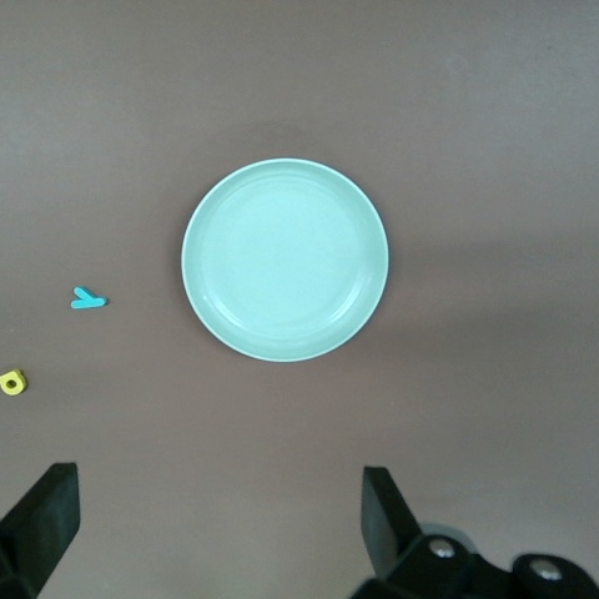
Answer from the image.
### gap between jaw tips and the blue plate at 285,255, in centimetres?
34

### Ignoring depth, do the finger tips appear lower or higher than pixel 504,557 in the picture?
higher

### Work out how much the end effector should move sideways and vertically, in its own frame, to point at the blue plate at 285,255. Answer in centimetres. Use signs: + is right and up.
[4, 7]

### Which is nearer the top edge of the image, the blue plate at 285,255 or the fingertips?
the blue plate at 285,255

